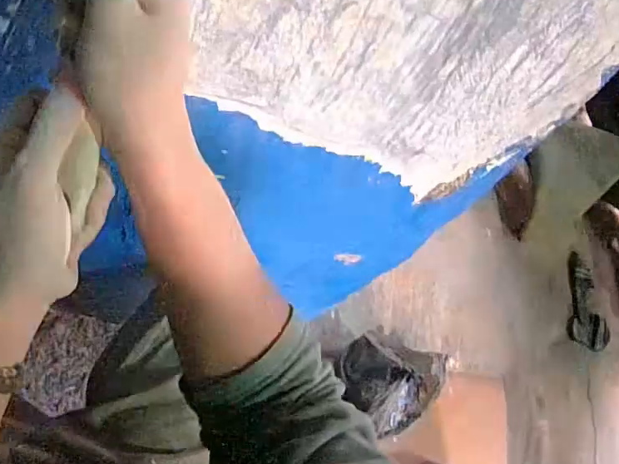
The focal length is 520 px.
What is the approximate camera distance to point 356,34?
0.32 m

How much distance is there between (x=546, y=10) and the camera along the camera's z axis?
1.001ft

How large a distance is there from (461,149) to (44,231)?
34.0 centimetres

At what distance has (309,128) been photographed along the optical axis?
0.40 m

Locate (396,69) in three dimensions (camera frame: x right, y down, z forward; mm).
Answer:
(67, -112, 351)

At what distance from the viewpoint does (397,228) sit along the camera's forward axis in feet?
1.80

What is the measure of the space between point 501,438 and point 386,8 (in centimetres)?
113.3

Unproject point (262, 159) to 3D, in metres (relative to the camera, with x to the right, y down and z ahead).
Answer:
(-0.039, -0.061, 0.431)

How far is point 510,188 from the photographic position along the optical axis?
1.35 meters

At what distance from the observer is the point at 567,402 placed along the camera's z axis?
1.29m

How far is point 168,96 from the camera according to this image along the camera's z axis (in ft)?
0.75

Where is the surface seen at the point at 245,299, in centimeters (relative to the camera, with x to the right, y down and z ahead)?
(-3.5, 3.8, 28.6)

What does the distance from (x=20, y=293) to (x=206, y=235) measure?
0.10 metres

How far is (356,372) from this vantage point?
0.85 metres

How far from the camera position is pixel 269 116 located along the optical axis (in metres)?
0.39
